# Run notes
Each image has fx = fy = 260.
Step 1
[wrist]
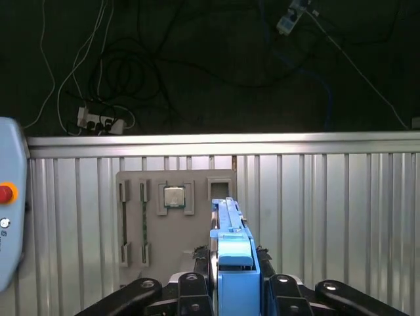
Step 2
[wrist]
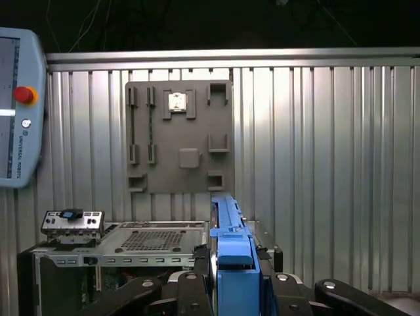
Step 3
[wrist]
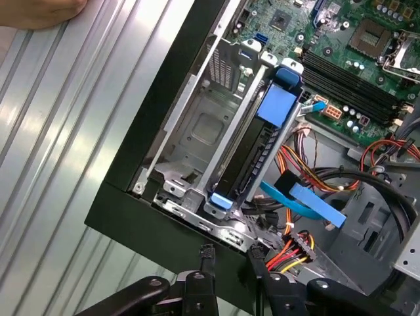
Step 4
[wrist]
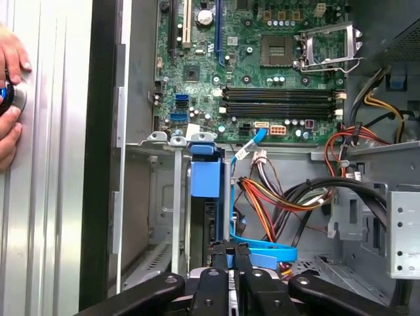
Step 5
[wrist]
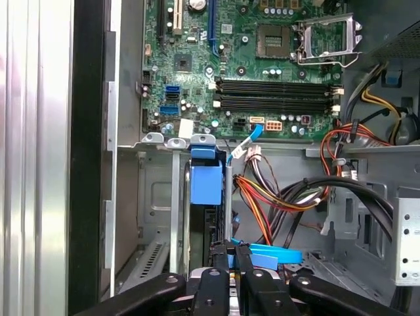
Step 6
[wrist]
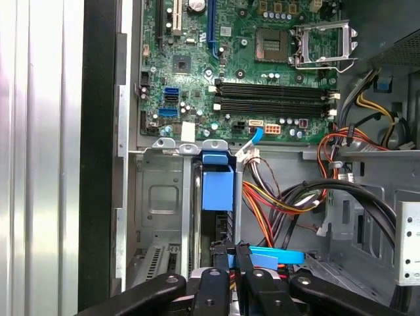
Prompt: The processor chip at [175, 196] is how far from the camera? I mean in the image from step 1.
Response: ~43.9 centimetres

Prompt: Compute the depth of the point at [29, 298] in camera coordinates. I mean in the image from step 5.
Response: ~33.3 centimetres

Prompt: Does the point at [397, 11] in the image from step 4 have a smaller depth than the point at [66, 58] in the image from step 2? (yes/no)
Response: yes

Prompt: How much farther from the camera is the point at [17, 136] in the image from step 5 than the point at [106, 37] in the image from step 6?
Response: 17.7 centimetres

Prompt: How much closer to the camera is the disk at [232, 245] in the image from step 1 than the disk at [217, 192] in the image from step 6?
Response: 3.7 centimetres

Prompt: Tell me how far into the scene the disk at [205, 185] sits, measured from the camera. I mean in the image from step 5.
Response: ~17.8 centimetres

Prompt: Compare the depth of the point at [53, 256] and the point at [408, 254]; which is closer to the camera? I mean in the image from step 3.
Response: the point at [408, 254]

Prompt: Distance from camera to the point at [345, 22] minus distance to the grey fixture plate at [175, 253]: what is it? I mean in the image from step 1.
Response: ~79.5 centimetres

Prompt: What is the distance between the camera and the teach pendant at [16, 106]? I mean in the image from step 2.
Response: ~47.6 centimetres

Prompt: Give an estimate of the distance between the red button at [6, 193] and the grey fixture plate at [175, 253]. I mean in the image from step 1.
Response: ~28.9 centimetres

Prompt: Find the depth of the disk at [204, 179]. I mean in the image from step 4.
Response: ~19.4 centimetres

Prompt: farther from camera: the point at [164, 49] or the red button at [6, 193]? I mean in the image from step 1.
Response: the point at [164, 49]

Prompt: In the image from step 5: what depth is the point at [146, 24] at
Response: ~31.4 centimetres

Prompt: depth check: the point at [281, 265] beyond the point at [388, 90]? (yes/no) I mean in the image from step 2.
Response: no

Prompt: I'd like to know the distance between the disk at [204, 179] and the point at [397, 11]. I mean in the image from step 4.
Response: ~24.3 centimetres

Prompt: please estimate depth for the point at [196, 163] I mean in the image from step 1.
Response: ~45.6 centimetres

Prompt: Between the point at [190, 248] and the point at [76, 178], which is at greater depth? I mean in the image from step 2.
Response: the point at [76, 178]

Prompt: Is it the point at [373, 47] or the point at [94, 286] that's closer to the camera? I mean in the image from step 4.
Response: the point at [94, 286]

